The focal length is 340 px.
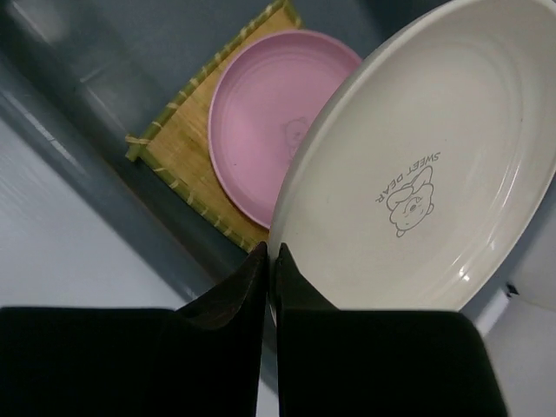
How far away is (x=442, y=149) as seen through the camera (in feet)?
0.555

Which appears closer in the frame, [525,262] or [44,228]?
[44,228]

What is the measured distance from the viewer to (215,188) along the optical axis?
0.324 metres

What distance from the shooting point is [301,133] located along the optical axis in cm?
34.8

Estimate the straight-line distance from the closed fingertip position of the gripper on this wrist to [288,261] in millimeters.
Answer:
31

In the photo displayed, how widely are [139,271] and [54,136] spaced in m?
0.183

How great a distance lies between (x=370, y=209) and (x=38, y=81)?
0.266 meters

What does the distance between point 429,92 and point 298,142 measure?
0.682 ft

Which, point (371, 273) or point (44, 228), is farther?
point (44, 228)

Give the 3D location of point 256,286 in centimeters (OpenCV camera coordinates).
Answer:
(-0.8, 2.3, 9.9)

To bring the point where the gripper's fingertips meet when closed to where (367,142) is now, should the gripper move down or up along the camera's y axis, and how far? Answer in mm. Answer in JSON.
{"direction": "up", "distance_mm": 45}

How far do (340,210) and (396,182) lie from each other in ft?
0.109

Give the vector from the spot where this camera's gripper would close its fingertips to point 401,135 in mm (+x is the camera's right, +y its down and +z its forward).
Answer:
(57, -50, 2)

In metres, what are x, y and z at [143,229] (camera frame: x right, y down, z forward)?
(-0.077, 0.013, 0.184)

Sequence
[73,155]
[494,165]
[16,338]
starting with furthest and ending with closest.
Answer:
[494,165] → [73,155] → [16,338]

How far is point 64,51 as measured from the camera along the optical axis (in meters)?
0.272

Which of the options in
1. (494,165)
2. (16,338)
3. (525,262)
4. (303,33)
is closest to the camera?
(16,338)

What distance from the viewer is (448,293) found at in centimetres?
21.7

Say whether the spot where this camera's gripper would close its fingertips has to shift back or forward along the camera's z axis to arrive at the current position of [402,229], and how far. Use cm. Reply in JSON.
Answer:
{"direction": "forward", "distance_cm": 3.5}

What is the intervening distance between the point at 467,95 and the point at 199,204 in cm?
23.7

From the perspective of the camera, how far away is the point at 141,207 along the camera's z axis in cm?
18.7

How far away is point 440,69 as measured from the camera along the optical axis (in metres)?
0.141

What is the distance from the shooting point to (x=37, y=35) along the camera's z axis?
26.3cm

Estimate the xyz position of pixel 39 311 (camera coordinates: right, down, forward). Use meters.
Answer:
(-0.025, 0.011, 0.034)

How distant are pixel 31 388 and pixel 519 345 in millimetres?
675

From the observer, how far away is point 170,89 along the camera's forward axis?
308 mm

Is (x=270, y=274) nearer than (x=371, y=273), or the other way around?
(x=270, y=274)
